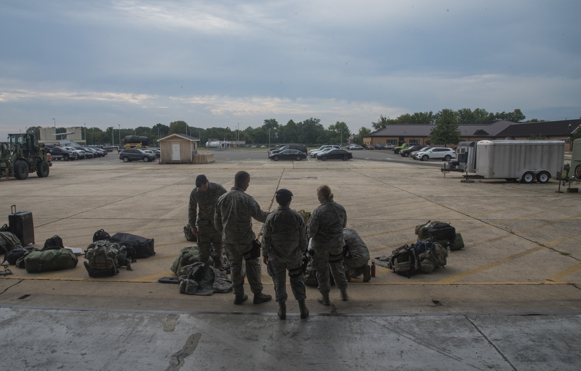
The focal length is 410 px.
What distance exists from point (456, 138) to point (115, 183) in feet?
203

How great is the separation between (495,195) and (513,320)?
42.9ft

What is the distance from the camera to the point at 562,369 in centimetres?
406

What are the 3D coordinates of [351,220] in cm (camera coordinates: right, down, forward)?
(171, 98, 1153)

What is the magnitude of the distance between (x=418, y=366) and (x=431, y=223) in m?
5.29

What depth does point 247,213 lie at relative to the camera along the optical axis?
5566 mm

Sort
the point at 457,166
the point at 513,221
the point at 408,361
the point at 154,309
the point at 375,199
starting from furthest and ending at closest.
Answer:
the point at 457,166
the point at 375,199
the point at 513,221
the point at 154,309
the point at 408,361

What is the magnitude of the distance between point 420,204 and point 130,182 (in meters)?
15.9

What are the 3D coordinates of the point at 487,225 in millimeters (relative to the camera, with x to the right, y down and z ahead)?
(5216, 1053, 10922)

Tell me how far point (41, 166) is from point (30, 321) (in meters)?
24.9

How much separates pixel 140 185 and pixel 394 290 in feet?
58.4

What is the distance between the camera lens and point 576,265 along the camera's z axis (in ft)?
24.7

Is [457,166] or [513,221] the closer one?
[513,221]

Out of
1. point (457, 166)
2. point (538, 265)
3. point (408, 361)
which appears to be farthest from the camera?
point (457, 166)

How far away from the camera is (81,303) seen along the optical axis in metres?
5.78

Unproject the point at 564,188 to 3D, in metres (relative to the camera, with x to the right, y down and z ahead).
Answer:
(12.83, 0.12, 19.34)

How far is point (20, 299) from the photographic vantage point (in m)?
5.88

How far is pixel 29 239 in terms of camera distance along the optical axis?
28.9ft

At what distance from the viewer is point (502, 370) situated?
4051 millimetres

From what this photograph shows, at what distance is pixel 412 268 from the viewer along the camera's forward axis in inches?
274

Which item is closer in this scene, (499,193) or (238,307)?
(238,307)

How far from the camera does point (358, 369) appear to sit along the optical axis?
4.06 metres

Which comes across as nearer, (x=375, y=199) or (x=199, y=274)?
(x=199, y=274)
